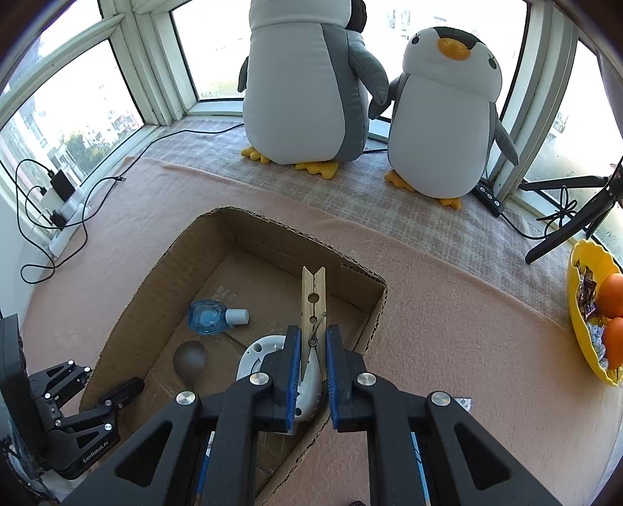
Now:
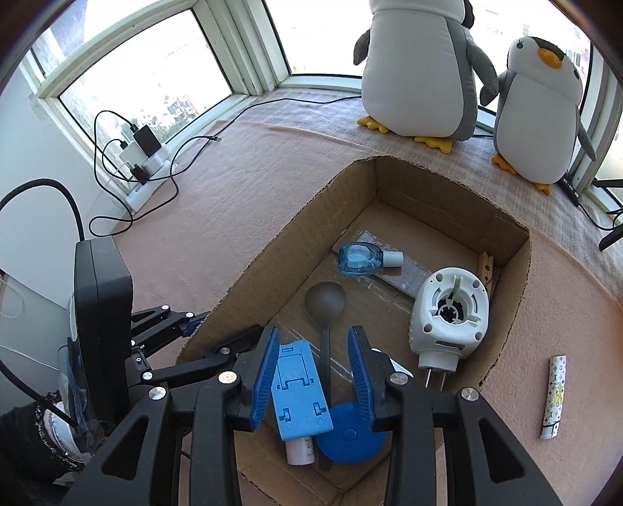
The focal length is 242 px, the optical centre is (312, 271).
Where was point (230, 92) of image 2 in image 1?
[142, 124]
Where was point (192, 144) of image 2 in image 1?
[102, 186]
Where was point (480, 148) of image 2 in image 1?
[374, 166]
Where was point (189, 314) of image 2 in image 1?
[87, 369]
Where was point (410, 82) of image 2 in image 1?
[284, 106]
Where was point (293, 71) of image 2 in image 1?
[200, 97]
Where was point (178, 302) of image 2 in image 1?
[87, 353]
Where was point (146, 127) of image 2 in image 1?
[61, 172]
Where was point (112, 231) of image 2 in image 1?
[40, 278]
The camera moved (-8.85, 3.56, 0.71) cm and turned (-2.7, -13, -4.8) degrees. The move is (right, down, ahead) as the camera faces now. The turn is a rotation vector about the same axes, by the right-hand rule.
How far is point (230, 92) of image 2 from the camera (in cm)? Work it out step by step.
Same point in image 1: (142, 124)
Lens distortion: too large to triangulate
Estimated depth ~ 48.3 cm
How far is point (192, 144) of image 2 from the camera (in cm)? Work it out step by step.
Same point in image 1: (102, 186)
Lens distortion: too large to triangulate
Estimated depth ~ 44.0 cm
